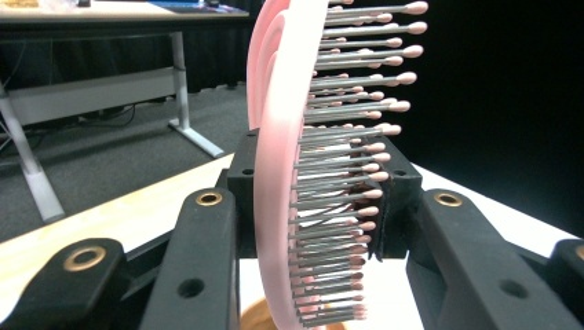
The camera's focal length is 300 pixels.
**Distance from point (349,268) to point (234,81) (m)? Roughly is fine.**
Around 2.58 metres.

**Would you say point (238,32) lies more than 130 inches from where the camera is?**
No.

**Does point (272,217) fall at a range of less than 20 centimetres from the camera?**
Yes.

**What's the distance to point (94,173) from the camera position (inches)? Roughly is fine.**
Around 56 inches.

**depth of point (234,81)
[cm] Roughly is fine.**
Around 251 centimetres.

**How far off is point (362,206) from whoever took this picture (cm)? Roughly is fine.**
Around 9 centimetres.

